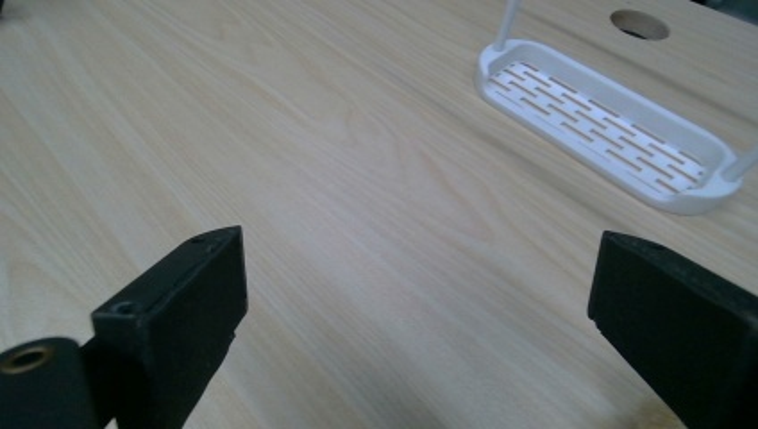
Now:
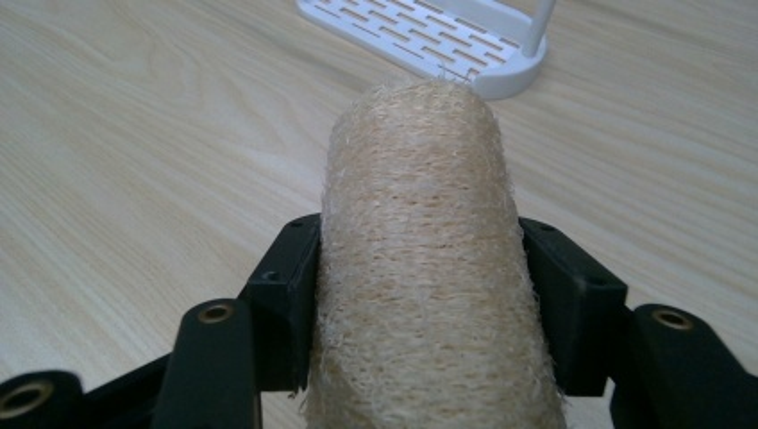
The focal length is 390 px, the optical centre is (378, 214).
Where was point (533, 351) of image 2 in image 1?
out of view
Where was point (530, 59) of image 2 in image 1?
[729, 184]
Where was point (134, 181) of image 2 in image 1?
[354, 251]
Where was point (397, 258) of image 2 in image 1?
out of view
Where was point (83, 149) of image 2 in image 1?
[298, 208]
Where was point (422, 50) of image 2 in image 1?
[607, 153]
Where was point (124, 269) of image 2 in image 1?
[360, 346]
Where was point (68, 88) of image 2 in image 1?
[274, 142]
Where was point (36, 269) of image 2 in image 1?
[274, 333]
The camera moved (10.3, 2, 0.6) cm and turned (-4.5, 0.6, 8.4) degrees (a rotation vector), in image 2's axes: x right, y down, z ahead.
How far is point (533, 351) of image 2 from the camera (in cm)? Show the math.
In image 1: out of view, so can't triangulate
Depth by eye: about 6.7 cm
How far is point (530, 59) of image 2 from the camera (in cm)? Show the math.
In image 1: (729, 184)
Lens distortion: small
With the camera's turn undone = (729, 184) rotated by (4.5, -0.6, -8.4) degrees = (716, 102)
Disparity in x = 716 - 530 = 186 px
Pixels from centre = 716 - 378 = 338 px
Depth = (focal length * move right - pixels from centre * move ahead) / disparity = (390 * 10.3 - 338 * 0.6) / 186 = (4017 - 202.8) / 186 = 3814.2 / 186 = 20.5 cm
